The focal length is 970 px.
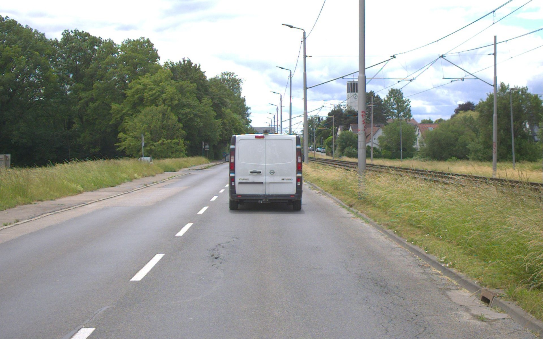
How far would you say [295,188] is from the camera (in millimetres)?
23333

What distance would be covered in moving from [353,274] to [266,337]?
4.43 metres

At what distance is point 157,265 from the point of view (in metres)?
13.0

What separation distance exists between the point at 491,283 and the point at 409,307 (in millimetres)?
1299

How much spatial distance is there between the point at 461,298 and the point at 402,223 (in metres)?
8.37

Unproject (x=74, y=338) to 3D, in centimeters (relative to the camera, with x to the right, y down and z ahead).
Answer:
(-158, 139, 784)

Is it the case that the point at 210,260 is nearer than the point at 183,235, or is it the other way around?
the point at 210,260

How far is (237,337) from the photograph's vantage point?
8012 millimetres

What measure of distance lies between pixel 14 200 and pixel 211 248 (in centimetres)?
1237

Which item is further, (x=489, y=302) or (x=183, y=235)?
(x=183, y=235)

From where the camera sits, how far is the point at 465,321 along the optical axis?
8.93m

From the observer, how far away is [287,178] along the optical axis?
2332 cm

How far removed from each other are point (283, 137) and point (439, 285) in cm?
1239

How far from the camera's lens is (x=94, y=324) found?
333 inches

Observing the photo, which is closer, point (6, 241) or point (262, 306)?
point (262, 306)

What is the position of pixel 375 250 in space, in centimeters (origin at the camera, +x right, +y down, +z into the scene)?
(164, 131, 1508)

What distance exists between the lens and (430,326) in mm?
8651

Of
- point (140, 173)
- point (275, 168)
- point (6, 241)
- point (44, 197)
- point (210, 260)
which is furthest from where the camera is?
point (140, 173)

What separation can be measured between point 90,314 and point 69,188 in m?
25.9

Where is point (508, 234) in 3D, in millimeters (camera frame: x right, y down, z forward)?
(2483, 702, 10062)

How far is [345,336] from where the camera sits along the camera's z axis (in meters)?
8.18

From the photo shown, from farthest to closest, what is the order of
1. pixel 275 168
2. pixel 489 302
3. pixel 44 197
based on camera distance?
pixel 44 197
pixel 275 168
pixel 489 302

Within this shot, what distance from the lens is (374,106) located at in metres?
26.6
